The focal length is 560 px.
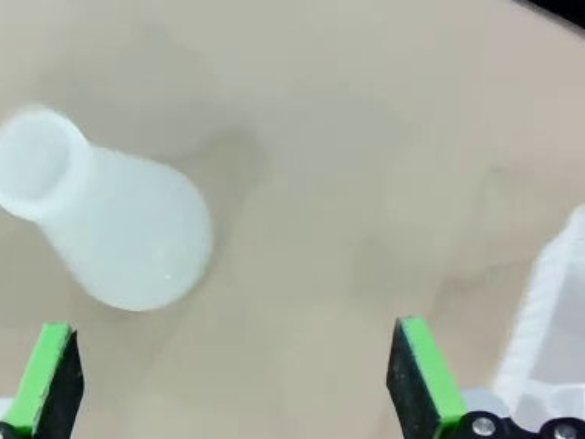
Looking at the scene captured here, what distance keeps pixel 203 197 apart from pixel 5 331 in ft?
0.602

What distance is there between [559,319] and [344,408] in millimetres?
162

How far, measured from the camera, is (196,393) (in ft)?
1.180

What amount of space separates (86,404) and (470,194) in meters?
0.308

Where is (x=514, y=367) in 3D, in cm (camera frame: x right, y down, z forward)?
(13.9, 9.2, 31.9)

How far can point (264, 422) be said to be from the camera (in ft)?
1.159

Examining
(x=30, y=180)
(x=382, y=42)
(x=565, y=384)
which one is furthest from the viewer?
(x=382, y=42)

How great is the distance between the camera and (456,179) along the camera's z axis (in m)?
0.384

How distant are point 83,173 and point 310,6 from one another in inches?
10.58

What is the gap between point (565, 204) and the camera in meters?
0.376

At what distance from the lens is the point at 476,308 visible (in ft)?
1.193

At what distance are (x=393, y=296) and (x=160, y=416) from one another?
177mm

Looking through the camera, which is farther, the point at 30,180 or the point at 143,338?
the point at 143,338

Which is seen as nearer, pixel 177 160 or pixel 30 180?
pixel 30 180

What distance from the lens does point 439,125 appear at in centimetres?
39.4

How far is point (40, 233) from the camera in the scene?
388 mm

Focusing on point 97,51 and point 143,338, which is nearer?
point 143,338

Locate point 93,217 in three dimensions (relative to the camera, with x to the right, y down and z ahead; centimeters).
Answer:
(-9.2, 0.0, 24.6)

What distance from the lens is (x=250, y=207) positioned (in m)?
0.386

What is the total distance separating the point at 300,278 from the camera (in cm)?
37.4

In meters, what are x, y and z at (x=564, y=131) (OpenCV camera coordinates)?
(0.210, -0.063, 0.389)

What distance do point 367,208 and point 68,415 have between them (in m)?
0.289

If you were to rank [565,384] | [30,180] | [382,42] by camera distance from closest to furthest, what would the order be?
[30,180], [565,384], [382,42]
